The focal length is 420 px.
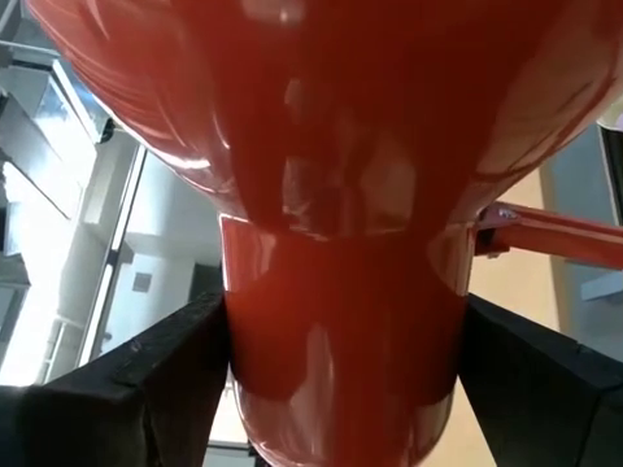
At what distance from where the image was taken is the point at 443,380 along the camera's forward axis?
3.60 inches

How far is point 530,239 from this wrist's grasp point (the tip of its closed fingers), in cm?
5.3

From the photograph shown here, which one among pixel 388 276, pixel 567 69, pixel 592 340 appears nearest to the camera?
pixel 567 69

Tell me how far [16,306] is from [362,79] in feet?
12.589

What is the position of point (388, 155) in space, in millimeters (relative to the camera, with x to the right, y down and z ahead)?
(11, -11, 61)

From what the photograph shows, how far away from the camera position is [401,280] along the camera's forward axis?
7.6 cm

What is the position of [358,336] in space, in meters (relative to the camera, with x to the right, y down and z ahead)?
(0.009, 0.020, 0.079)

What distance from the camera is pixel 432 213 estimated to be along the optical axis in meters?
0.070

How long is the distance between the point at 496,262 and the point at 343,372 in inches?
32.21

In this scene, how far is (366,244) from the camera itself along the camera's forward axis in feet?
0.240

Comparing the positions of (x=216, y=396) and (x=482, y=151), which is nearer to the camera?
(x=482, y=151)

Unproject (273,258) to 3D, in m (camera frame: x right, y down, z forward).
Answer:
(-0.007, 0.005, 0.078)

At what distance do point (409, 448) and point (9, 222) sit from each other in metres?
3.894

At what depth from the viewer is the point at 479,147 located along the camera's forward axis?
0.202 ft

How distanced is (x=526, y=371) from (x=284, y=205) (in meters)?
0.052

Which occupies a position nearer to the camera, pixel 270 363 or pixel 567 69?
pixel 567 69

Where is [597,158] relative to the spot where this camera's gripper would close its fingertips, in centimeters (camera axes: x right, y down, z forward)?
(45.4, -14.1, 57.3)

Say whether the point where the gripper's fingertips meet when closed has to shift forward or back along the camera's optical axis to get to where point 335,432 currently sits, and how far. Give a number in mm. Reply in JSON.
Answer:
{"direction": "back", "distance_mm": 23}

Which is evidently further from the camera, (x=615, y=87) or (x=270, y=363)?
(x=270, y=363)

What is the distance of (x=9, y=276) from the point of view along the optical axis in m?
3.153

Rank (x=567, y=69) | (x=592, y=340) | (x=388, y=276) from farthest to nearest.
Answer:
(x=592, y=340)
(x=388, y=276)
(x=567, y=69)

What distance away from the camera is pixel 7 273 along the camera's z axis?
10.335 ft

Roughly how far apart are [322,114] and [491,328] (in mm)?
58

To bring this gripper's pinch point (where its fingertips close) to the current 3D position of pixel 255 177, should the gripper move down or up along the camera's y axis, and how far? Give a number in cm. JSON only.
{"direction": "up", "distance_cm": 2.9}

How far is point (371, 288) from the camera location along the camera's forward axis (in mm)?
76

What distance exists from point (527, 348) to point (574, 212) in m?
0.758

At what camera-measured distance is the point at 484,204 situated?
0.075 meters
